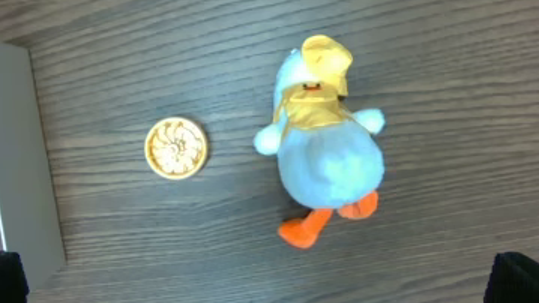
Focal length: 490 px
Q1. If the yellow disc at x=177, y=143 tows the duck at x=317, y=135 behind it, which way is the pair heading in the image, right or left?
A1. left

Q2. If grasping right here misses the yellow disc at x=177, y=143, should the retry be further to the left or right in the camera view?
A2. left

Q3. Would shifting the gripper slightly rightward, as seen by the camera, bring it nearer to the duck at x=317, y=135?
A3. yes

